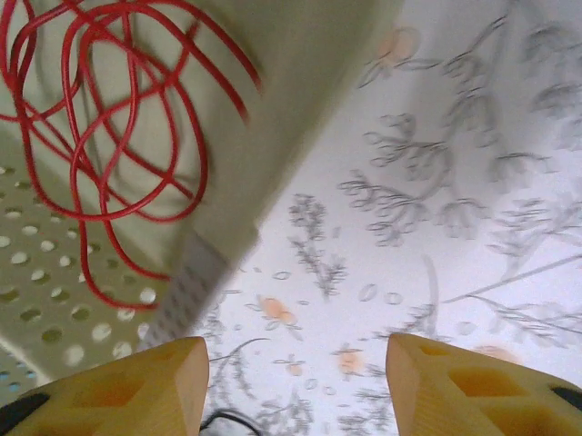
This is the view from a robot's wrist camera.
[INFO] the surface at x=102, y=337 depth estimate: 18.7 cm
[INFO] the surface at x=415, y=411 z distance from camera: 7.5 cm
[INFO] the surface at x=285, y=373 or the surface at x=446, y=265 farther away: the surface at x=285, y=373
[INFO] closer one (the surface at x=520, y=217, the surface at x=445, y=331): the surface at x=520, y=217
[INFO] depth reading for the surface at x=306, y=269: 17.2 cm
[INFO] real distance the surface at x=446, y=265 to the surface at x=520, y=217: 3.2 cm
